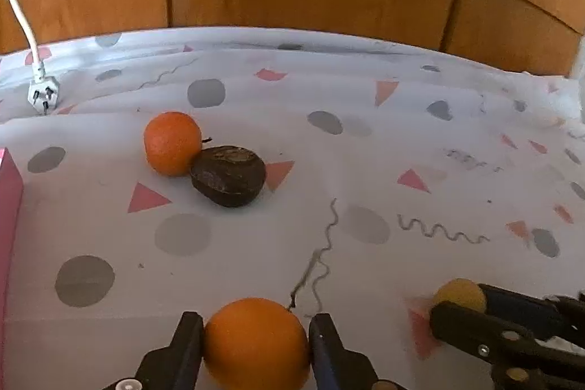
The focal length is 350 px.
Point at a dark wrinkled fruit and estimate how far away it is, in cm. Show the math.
Location: (230, 175)
Edges: (194, 157), (260, 190)
Size in the image = √((260 - 194)² + (190 - 157)²) = 74 px
Real size ≈ 4.1 cm
Depth = focal length × real size / size in the image = 350 × 4.1 / 74 = 19.4 cm
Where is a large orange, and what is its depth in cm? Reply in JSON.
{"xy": [256, 345], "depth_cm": 10.7}
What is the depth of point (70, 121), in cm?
22.5
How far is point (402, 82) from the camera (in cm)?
28.7
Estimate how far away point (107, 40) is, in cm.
32.0
